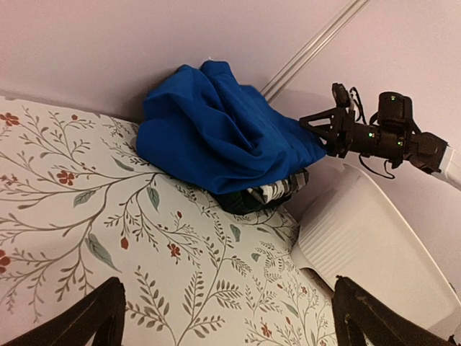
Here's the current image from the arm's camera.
To face the blue cloth located at 210,130 head-on, the arm should shift in its camera frame up.
In camera coordinates, the blue cloth located at 210,130 has a depth of 260 millimetres.
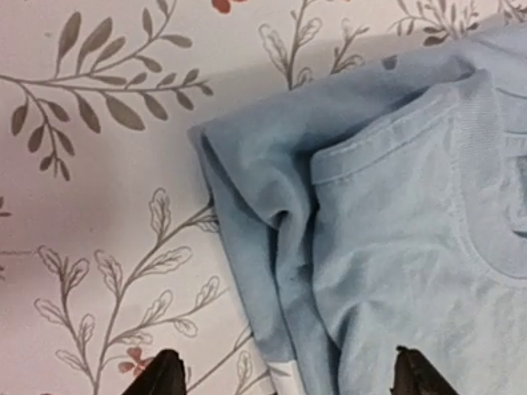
In camera coordinates, the blue cloth located at 389,220 has a depth of 136 millimetres.
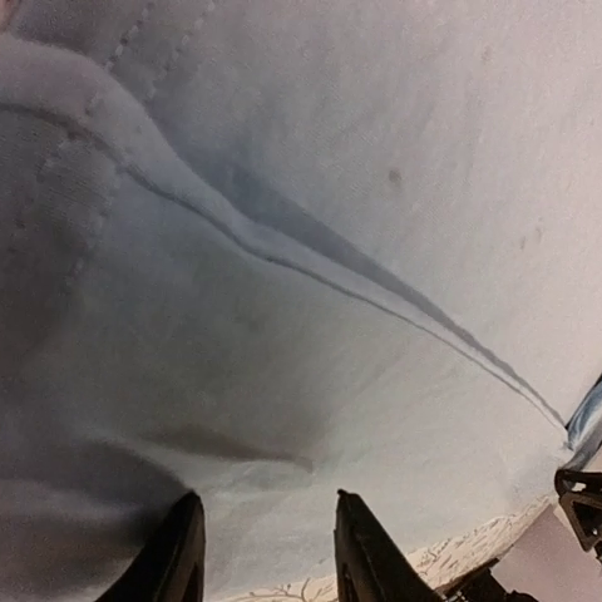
In camera coordinates, the cloth located at 262,256 has a depth of 70 millimetres.
